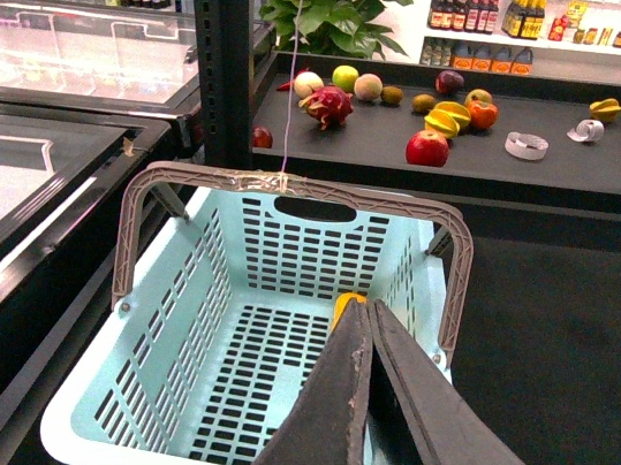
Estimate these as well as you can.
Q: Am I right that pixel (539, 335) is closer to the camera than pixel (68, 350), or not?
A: No.
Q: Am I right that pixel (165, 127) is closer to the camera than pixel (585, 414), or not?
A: No.
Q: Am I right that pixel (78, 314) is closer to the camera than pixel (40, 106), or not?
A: Yes.
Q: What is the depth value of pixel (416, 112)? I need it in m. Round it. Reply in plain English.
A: 1.36 m or so.
